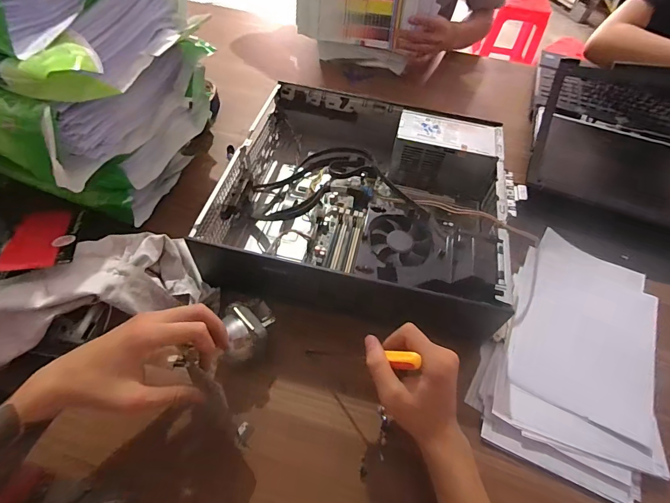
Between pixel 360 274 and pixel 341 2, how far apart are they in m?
0.63

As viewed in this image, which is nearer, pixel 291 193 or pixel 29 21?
pixel 29 21

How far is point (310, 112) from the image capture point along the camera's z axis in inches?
24.33

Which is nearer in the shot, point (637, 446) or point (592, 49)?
point (637, 446)

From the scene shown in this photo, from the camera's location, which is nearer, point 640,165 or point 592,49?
point 592,49

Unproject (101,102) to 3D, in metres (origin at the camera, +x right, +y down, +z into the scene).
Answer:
(-0.277, -0.176, 0.438)

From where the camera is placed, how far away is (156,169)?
1.762 ft

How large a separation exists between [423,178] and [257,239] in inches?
10.92

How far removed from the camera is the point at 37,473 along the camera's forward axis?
1.098ft

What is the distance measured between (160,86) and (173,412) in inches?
16.17

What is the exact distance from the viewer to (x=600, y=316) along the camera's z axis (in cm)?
50.2

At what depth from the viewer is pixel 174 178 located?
571 mm

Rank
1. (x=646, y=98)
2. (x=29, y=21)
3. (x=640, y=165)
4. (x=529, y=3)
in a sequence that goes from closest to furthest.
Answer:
1. (x=29, y=21)
2. (x=646, y=98)
3. (x=640, y=165)
4. (x=529, y=3)

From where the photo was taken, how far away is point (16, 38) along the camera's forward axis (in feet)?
1.19

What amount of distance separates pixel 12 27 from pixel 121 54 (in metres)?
0.10

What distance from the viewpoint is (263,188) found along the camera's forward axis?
57.4 centimetres

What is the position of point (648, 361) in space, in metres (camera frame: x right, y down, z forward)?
(0.372, 0.130, 0.437)

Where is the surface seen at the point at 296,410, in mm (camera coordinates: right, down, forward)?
(-43, 177, 414)

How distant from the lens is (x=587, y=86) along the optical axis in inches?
30.99

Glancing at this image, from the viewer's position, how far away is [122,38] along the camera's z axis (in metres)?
0.45

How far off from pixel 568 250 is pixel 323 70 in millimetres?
634

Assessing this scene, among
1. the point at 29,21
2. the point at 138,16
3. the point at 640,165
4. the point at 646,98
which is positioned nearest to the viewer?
the point at 29,21

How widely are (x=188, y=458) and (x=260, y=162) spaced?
1.394ft
